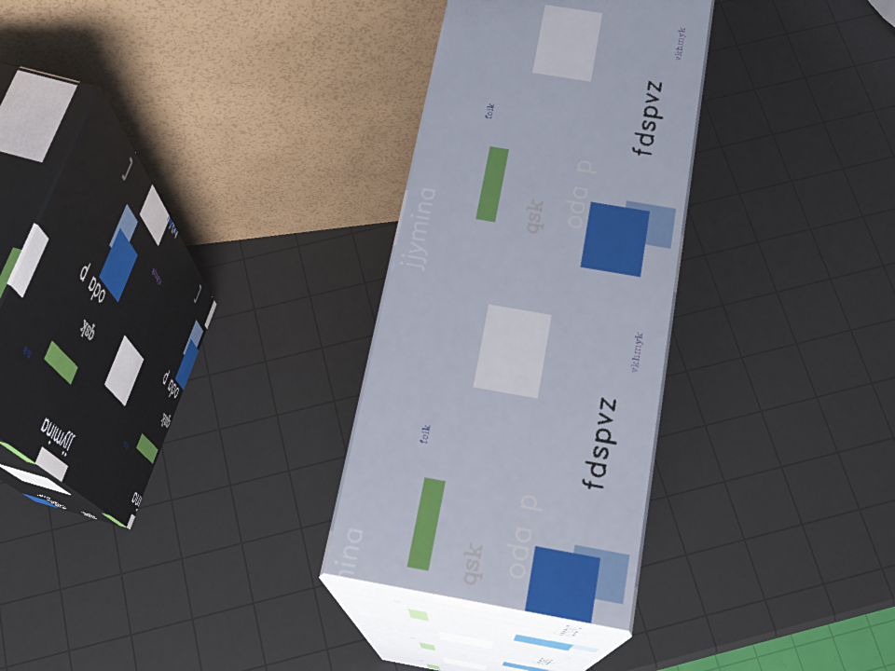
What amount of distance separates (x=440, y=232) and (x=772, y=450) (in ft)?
0.806

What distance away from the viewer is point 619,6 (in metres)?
0.287

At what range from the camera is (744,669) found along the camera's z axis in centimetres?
134.9

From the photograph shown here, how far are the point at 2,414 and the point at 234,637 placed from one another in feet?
0.509

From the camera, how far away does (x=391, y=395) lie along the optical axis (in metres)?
0.254

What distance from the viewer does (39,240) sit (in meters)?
0.318

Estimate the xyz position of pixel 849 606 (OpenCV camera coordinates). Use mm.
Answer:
(152, 102, 443)

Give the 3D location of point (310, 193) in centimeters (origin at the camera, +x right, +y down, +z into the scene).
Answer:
(-5.4, -5.7, 46.6)

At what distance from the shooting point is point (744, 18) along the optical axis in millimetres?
532

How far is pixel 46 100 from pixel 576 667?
0.216m

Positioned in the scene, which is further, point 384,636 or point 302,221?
point 302,221

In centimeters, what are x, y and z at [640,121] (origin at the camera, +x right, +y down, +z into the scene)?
(4.6, -5.0, 27.6)

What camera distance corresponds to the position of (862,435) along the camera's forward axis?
465 millimetres

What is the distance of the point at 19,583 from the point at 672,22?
1.058 ft

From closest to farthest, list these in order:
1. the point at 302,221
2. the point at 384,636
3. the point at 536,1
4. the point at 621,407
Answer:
the point at 621,407 < the point at 536,1 < the point at 384,636 < the point at 302,221

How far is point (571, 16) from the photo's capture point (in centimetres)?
28.6

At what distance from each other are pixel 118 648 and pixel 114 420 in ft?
0.308

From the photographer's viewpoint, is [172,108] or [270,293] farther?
[270,293]

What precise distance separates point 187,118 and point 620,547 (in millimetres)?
236

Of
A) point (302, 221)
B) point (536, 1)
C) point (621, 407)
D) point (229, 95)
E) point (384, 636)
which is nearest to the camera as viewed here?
point (621, 407)

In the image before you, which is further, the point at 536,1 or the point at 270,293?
the point at 270,293

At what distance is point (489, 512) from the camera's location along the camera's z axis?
24.5 centimetres

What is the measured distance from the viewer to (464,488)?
247mm
